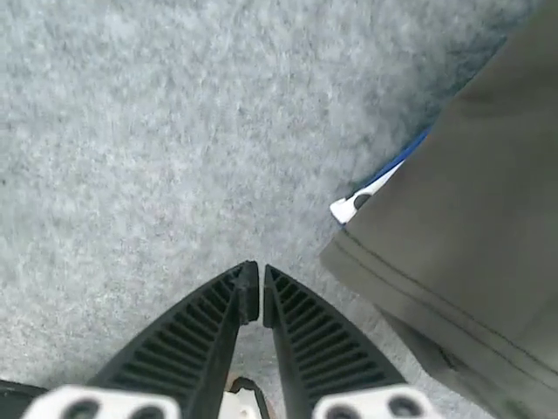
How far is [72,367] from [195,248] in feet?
0.413

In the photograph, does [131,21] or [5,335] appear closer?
[131,21]

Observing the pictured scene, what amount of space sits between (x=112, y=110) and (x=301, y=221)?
4.81 inches

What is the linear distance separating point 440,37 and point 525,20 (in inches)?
1.74

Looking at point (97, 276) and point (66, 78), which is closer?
point (66, 78)

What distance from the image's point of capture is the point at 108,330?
260 mm

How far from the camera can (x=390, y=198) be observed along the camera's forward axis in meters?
0.169

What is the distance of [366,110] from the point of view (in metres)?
0.216

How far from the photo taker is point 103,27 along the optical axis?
0.200 metres

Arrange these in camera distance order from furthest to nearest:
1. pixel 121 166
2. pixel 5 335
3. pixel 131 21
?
1. pixel 5 335
2. pixel 121 166
3. pixel 131 21

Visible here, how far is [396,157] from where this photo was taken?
0.206m

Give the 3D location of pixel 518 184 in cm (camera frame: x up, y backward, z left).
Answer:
(1.0, -16.1, -9.4)

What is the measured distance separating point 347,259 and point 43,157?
0.178 m

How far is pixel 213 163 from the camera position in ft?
0.737

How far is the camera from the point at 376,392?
7.6cm

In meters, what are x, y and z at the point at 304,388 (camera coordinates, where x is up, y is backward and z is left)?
(-0.037, -0.082, -0.003)

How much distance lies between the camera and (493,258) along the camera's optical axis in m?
0.166

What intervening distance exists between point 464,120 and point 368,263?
0.072 meters

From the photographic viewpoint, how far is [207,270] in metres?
0.247

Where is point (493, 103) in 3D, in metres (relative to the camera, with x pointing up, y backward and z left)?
(0.044, -0.164, -0.086)

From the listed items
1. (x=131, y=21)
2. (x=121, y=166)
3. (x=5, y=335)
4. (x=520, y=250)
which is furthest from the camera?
(x=5, y=335)

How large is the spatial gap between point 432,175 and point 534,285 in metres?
0.062

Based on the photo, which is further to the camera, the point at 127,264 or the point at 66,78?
the point at 127,264
